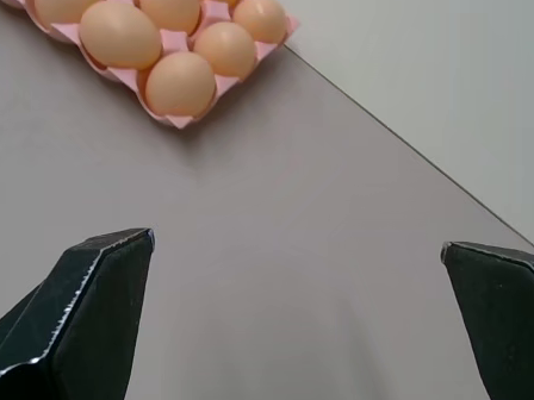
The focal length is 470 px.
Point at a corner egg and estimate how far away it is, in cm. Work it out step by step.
Pixel: (227, 44)
Opposite edges: (207, 29), (249, 71)
Size in pixels = √((249 - 207)² + (71 - 29)²) = 59 px
Real size ≈ 3.8 cm
Distance from the camera = focal length · real size / size in pixels = 470 · 3.8 / 59 = 30.3 cm
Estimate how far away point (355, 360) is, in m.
0.247
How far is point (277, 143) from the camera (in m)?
0.318
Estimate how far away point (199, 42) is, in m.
0.304
